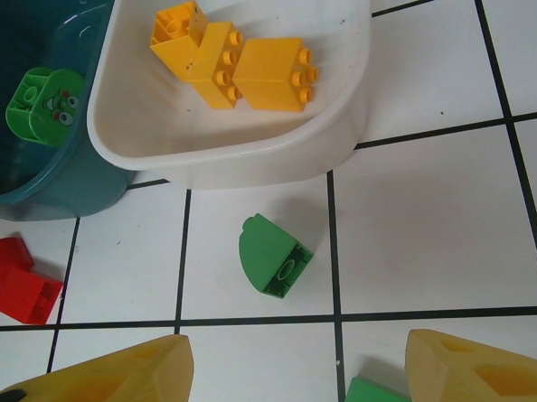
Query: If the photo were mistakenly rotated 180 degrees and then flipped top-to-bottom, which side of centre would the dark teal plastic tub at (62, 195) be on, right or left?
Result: Right.
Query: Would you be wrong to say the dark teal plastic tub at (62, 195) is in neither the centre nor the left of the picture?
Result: Yes.
